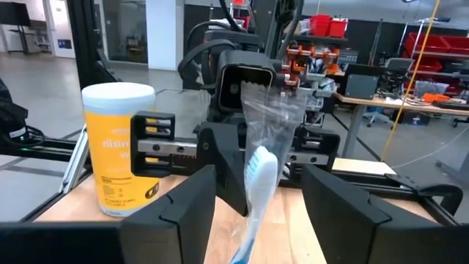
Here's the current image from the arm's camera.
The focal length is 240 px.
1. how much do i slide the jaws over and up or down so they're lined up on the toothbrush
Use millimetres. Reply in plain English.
Jog 5 mm right and 13 mm down.
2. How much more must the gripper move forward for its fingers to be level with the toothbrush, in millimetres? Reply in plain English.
8 mm ahead.
